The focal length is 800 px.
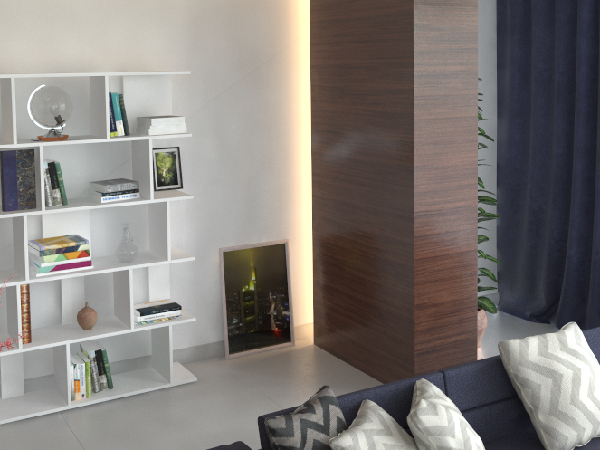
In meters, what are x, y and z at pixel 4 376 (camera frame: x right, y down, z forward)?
(-1.63, 0.83, 4.50)

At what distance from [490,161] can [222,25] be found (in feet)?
7.70

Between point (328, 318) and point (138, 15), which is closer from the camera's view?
point (138, 15)

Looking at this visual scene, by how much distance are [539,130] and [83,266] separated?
323 centimetres

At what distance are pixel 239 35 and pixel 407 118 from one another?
4.24 feet

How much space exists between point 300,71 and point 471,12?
1.27 meters

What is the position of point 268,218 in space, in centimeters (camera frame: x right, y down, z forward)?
(-21, -4, 524)

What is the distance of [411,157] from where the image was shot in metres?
4.31

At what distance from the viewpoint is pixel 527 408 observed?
336cm

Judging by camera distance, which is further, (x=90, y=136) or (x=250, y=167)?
(x=250, y=167)

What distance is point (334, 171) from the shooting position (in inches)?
196

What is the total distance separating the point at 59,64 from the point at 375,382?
2.57m

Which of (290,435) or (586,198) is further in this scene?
(586,198)

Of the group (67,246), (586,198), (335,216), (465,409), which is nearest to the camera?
(465,409)

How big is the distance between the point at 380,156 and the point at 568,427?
1818 mm

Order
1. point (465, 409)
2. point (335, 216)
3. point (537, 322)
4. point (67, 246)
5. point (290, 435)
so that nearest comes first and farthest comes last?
point (290, 435) → point (465, 409) → point (67, 246) → point (335, 216) → point (537, 322)

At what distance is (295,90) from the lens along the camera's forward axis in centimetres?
518

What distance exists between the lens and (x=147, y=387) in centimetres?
468

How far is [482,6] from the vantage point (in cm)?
573

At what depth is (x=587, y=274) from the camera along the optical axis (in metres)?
5.53

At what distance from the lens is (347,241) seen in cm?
494

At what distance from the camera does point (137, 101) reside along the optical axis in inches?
182

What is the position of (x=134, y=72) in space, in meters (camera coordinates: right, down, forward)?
(-0.91, -0.83, 4.29)
